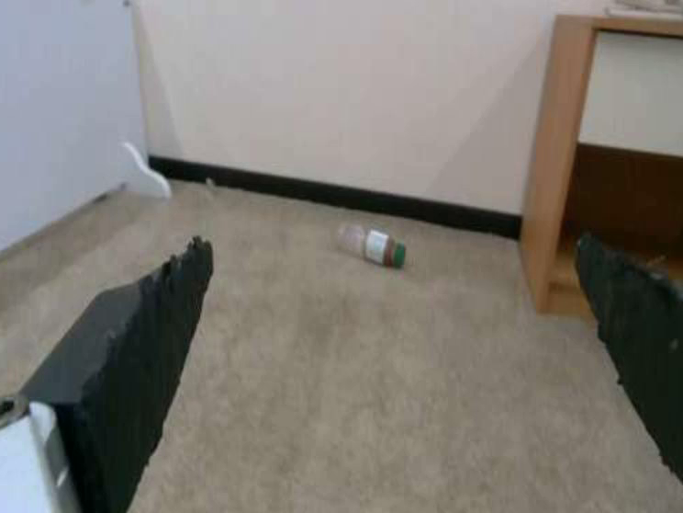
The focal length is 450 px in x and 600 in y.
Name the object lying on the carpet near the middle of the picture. A clear bottle with a green cap
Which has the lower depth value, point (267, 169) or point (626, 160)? Point (626, 160).
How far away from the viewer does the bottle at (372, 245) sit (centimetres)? About 103.0cm.
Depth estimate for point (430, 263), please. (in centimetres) About 105.8cm.
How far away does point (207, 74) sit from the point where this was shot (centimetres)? About 127.2cm.
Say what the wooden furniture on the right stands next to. The wooden furniture stands next to the pale wall.
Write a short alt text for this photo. A gripper's view of a bottle lying on a beige carpet near a wall and a wooden cabinet.
